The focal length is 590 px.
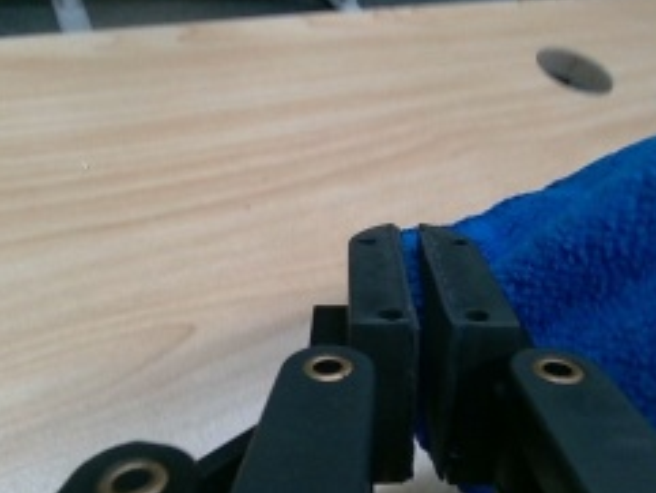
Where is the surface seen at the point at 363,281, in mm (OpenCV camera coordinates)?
(5, 5, 89)

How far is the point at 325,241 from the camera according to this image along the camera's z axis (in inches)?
8.80

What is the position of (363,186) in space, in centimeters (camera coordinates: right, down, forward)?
(1.5, -2.5, 24.8)

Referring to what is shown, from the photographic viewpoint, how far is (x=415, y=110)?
294mm

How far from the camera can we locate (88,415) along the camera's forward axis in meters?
0.17

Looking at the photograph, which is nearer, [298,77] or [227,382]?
[227,382]

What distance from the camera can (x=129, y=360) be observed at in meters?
0.18

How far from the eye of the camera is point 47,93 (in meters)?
0.25

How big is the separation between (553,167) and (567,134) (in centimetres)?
3.4

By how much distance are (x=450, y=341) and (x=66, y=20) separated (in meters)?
1.50

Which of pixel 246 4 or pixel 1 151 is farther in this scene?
pixel 246 4

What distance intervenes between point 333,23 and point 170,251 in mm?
191

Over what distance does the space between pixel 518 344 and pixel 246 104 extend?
21.8 cm

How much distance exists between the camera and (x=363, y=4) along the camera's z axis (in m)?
1.79

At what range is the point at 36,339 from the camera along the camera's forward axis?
177mm

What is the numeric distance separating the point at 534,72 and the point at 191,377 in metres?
0.27

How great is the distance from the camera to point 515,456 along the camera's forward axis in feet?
0.23

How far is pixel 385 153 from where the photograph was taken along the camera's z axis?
10.45 inches

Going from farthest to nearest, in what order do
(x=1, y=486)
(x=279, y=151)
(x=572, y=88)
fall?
(x=572, y=88)
(x=279, y=151)
(x=1, y=486)

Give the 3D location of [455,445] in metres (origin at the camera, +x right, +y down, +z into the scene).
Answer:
(0.018, 0.027, 0.080)

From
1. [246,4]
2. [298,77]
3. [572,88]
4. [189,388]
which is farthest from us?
[246,4]

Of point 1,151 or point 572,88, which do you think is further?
point 572,88

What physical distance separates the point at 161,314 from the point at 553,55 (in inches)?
11.67
